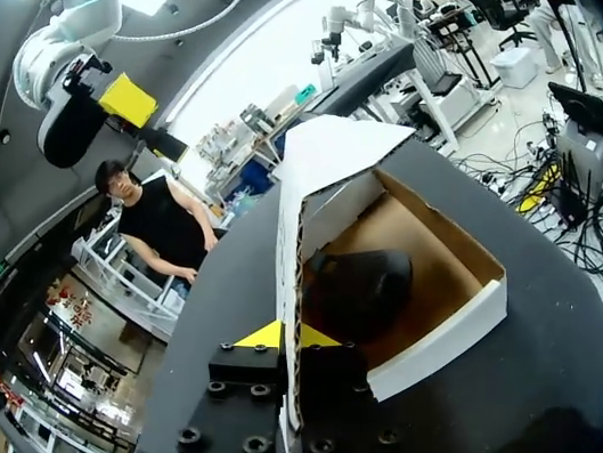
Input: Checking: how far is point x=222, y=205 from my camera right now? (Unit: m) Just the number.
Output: 4.75
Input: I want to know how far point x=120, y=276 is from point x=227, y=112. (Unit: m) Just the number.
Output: 3.64
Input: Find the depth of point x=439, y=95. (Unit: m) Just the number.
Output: 1.29
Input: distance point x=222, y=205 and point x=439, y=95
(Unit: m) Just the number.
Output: 4.34
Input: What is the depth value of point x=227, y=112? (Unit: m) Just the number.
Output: 4.33
